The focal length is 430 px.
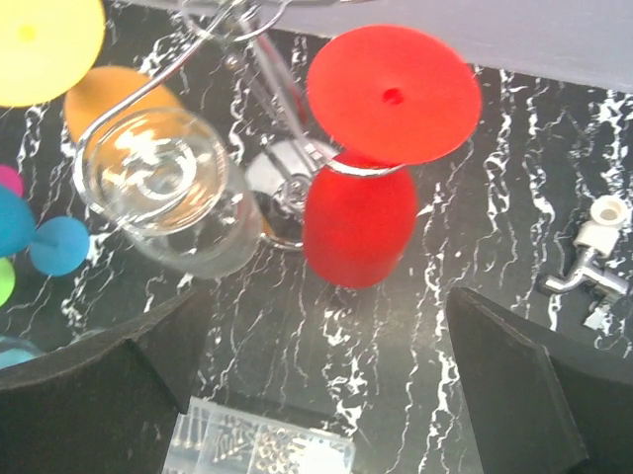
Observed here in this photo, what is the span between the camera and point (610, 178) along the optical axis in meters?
0.51

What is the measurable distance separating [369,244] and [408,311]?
250 mm

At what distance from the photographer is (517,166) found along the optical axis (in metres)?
0.52

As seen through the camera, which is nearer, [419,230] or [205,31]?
[205,31]

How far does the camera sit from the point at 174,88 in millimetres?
580

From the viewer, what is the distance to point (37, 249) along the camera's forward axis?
1.768ft

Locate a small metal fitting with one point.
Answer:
[588, 264]

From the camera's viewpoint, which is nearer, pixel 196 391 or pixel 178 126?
pixel 178 126

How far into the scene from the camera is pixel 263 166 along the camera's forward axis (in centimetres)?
52.6

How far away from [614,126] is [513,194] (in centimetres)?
16.1

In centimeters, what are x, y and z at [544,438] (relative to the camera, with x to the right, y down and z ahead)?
(4.4, 3.9, 8.0)

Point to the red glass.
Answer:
[359,232]

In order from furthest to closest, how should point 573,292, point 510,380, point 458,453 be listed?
1. point 573,292
2. point 458,453
3. point 510,380

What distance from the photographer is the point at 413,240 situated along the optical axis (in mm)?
509

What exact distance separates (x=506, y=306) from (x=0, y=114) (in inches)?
27.54

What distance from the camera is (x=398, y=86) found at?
0.19 m

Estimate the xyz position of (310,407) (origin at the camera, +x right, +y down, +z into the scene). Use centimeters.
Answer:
(-0.7, 19.0, 47.5)

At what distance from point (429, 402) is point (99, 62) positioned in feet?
2.01

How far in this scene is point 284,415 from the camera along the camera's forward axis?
1.558 feet
